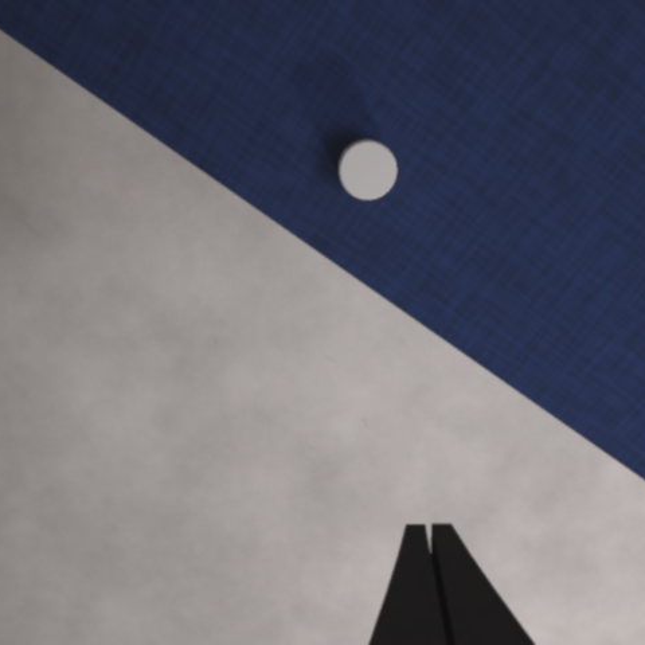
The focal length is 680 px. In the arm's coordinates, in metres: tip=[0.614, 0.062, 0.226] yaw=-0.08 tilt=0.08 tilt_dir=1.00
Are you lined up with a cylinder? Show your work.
Cylinder: at (367, 169)
Where the gripper would land: (362, 258)
Error right in the picture ≈ 0.003 m
Error up in the picture ≈ 0.043 m
Picture right, in the arm's axes = (cos(yaw), sin(yaw)) = (cos(-0.08), sin(-0.08)) = (0.997, -0.080)
Picture up, in the arm's axes = (-sin(yaw), cos(yaw)) = (0.080, 0.997)
Move = error right × picture right + error up × picture up = 0.003 × (0.997, -0.080) + 0.043 × (0.080, 0.997) = (0.006, 0.043) m
Goal = tip + move = (0.614, 0.062) + (0.006, 0.043) = (0.620, 0.105) m
Length of the move = √(0.006² + 0.043²) = 0.043 m
Lined up (within 0.02 m)? 0.043 ≥ 0.02, so no
